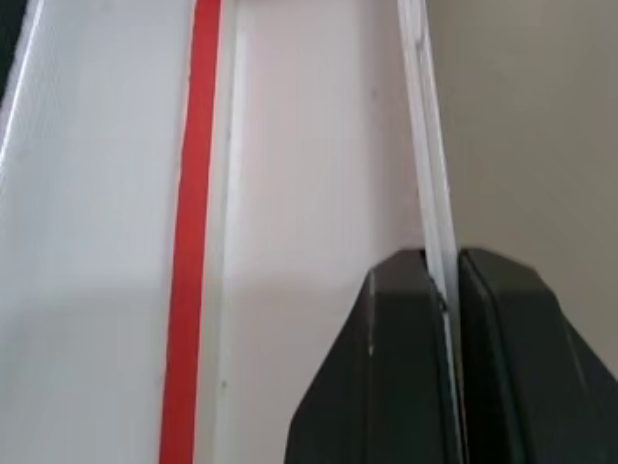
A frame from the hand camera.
Is point (86, 97) less than 9 in from the camera? True or false?

true

Please tell me the depth of point (182, 328) as seen from the camera.

4.5 in

Work out how far point (72, 2) is from the camera's viewpoint.

6.1 in

Who is nearer to the camera, point (503, 330) or point (0, 188)?

point (503, 330)

What depth would a depth sensor at the camera report for point (34, 375)?

4.7 in

Report the depth value at point (214, 421).

4.2 in

From point (503, 330), how far is point (34, 375)?

3.3 in

